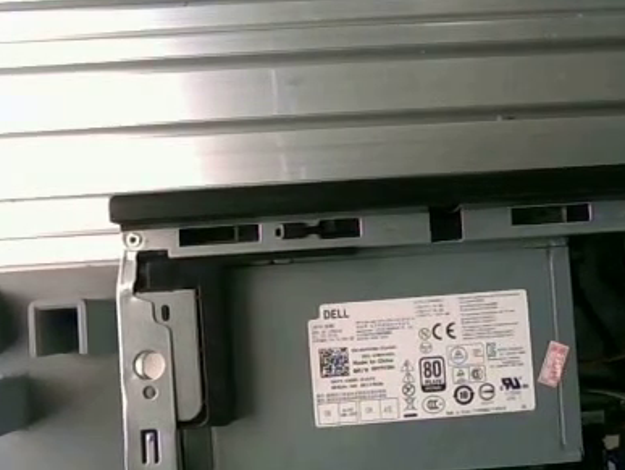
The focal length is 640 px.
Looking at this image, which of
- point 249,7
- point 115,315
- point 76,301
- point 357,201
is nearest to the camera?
point 357,201

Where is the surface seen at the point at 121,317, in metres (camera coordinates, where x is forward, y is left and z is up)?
(0.214, 0.062, -0.027)

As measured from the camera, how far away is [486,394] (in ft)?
0.706

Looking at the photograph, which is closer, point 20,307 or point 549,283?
point 549,283

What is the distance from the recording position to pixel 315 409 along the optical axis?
219 mm

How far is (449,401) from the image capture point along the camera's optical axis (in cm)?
21.6

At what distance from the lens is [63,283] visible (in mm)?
388

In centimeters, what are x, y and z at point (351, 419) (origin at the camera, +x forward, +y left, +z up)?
(21.8, -1.4, -6.4)

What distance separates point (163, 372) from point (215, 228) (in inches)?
1.98

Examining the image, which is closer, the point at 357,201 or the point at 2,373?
the point at 357,201

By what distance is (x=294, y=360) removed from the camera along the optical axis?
0.221 m

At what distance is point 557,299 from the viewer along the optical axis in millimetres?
217

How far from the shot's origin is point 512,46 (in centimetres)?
38.7

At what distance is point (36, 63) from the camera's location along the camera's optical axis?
16.03 inches

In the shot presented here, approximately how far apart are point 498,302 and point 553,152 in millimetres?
193

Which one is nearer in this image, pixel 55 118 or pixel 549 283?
pixel 549 283

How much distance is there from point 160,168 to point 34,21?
0.389 ft

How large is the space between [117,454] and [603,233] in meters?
0.296

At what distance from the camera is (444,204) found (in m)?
0.213

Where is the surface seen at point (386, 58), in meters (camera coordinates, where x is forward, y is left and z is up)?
(0.392, -0.045, 0.106)

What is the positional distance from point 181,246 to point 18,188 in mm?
225

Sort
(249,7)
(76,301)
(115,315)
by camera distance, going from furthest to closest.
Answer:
(249,7) > (115,315) > (76,301)

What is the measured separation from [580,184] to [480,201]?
0.112 ft
